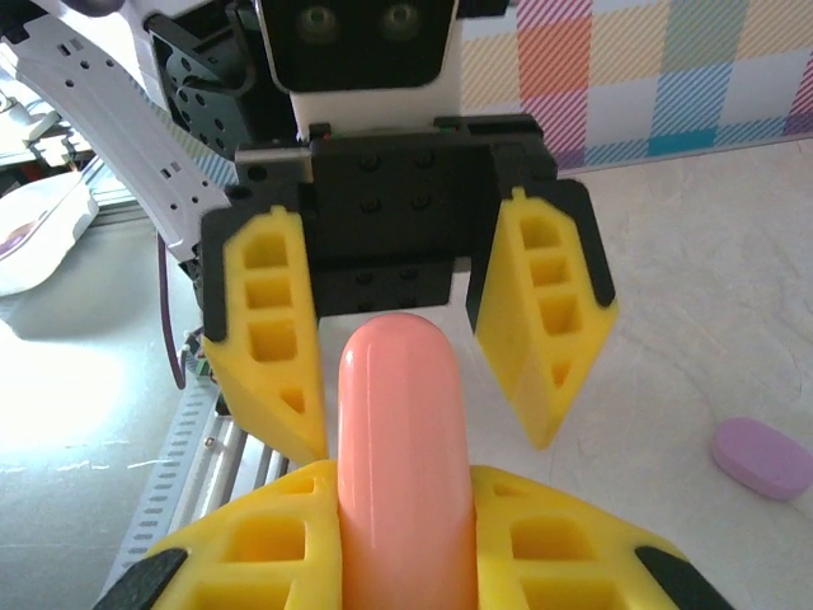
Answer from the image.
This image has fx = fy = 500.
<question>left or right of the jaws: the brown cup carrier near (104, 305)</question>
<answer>I don't see the brown cup carrier anywhere in the frame.</answer>
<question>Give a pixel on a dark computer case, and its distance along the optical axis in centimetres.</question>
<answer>I don't see a dark computer case.</answer>
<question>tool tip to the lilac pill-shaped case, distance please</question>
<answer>Something like 35.2 centimeters.</answer>
